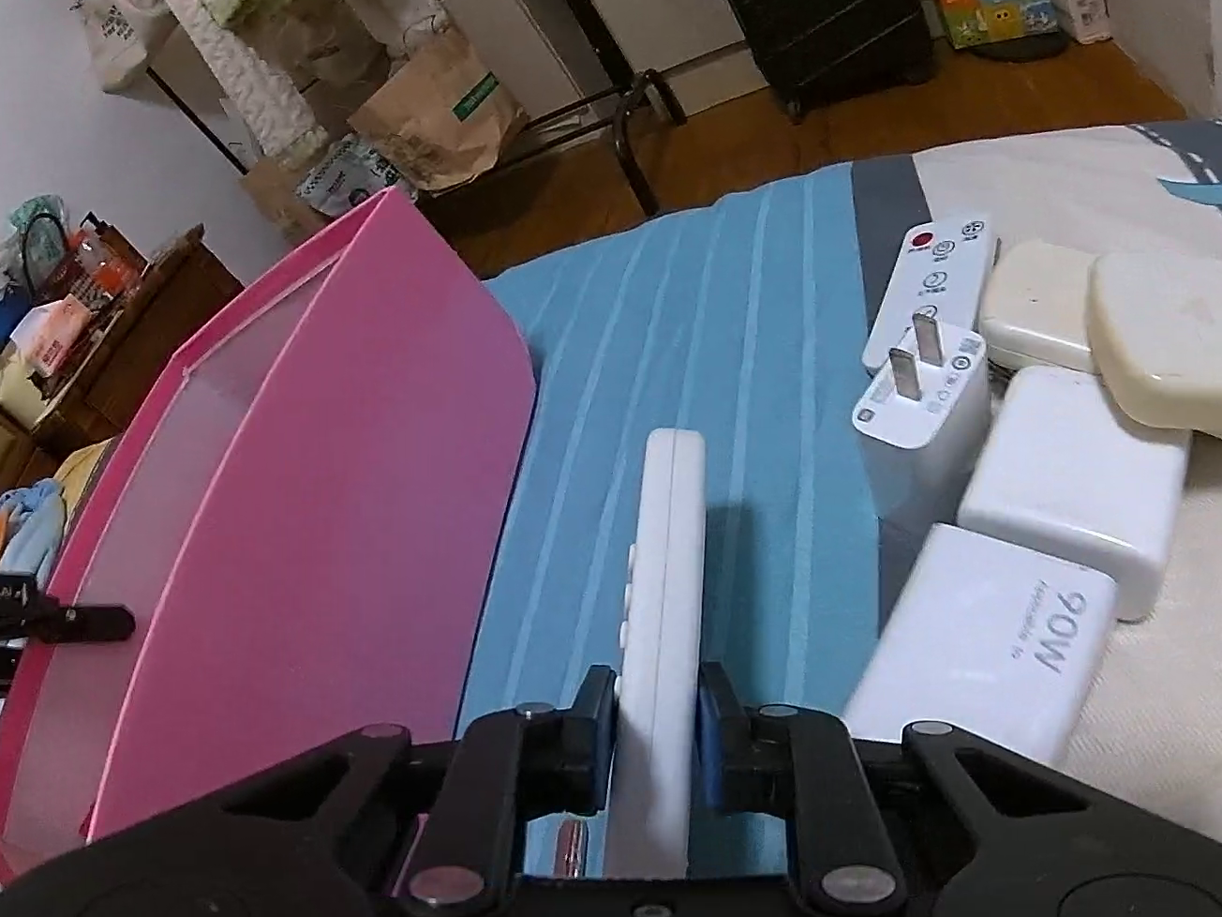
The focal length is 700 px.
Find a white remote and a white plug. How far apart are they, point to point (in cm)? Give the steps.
White remote: at (665, 579), depth ≈ 13.8 cm
White plug: at (928, 406), depth ≈ 16.3 cm
Difference across the image ≈ 7.7 cm
Depth difference = 16.3 − 13.8 = 2.5 cm
Straight-line distance = √(difference across the image² + depth difference²) = √(7.7² + 2.5²) = 8.1 cm
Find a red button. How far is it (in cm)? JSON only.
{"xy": [922, 240], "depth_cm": 24.0}
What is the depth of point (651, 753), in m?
0.121
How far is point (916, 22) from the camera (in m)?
1.012
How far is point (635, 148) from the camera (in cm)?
141.6
